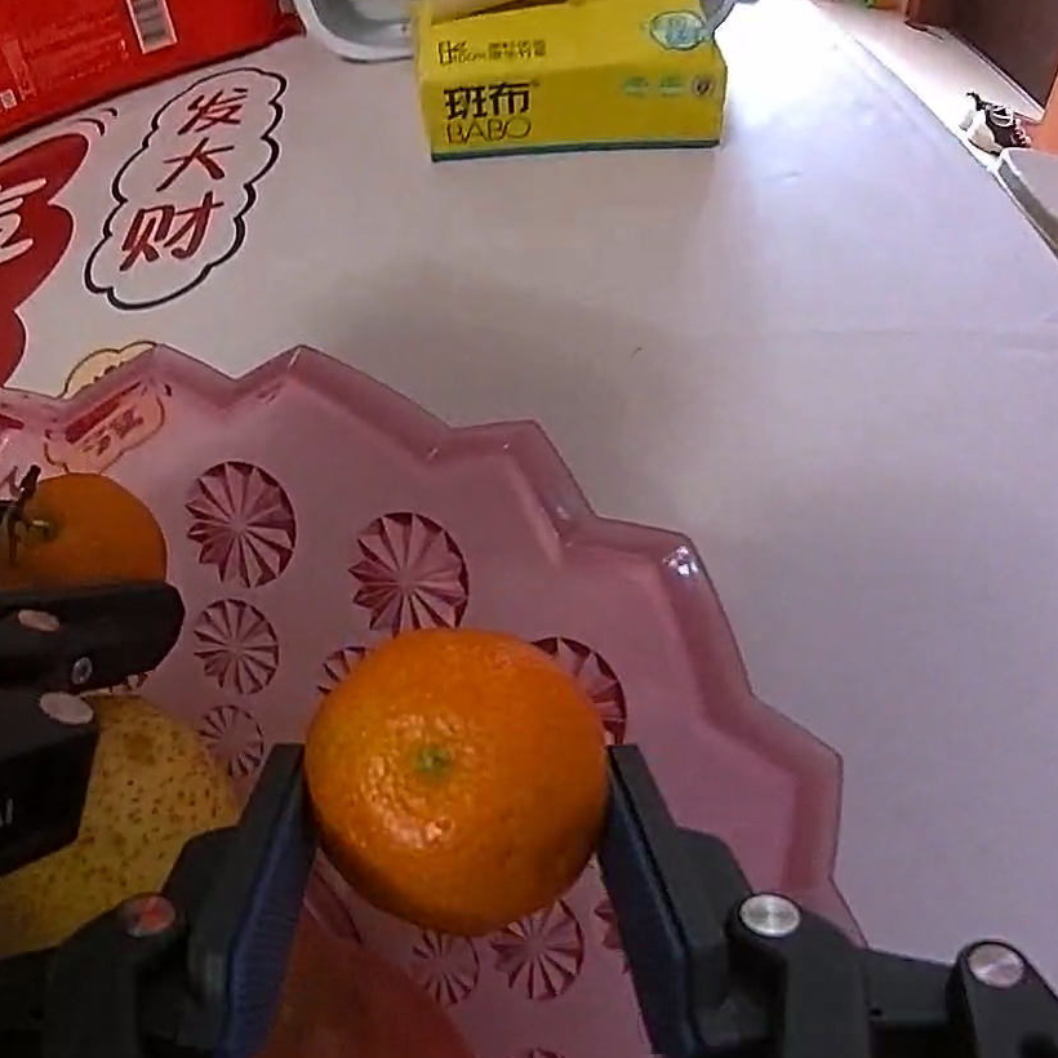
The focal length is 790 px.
Question: please estimate depth for the stemless round orange mandarin
Answer: 9.7 centimeters

Question: Would the stemless round orange mandarin make it through a 6 centimeters-wide passage?
Answer: yes

